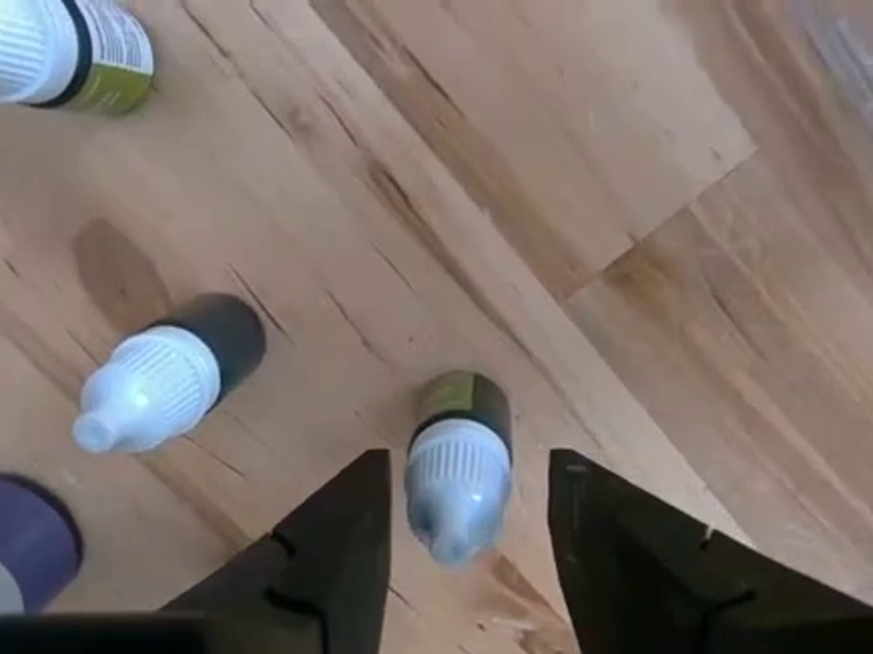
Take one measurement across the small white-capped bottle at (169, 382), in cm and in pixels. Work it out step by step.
True size: about 1.7 cm
Edges: (129, 339), (202, 416)
Size in the image = sqrt((202 - 129)^2 + (416 - 339)^2) = 106 px
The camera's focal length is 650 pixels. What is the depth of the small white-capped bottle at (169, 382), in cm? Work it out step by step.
Depth = focal length * true size / size in the image = 650 * 1.7 / 106 = 10.4 cm
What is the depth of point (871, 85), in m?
0.110
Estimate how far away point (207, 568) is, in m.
0.155
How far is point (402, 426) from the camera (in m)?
0.138
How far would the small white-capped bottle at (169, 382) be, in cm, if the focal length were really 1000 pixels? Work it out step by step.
Depth = focal length * true size / size in the image = 1000 * 1.7 / 106 = 16.0 cm
